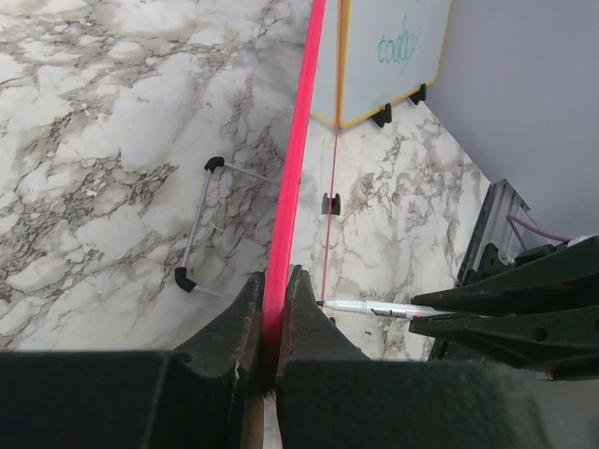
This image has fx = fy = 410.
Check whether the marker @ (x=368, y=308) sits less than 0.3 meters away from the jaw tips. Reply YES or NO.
YES.
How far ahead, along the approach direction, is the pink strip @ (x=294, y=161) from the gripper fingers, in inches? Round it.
About 1 inch along the axis.
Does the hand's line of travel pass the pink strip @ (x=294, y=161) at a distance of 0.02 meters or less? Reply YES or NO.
NO.
